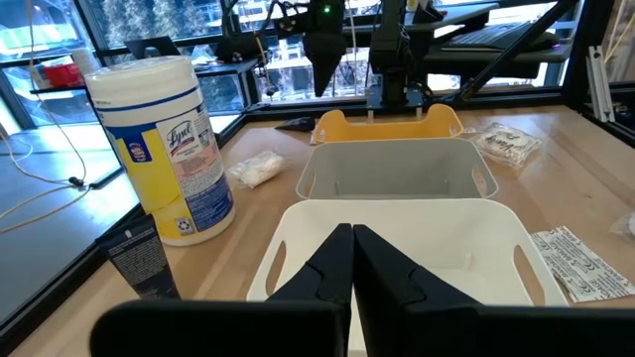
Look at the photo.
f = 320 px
(1) For the white tray located at <459, 236>, the stationary target, which direction must the blue label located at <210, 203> be moved horizontally in the image?
Solution: Right
(2) Considering only width, is the blue label narrow enough to pass between fingers opened to 0.04 m? Return a boolean.
Solution: False
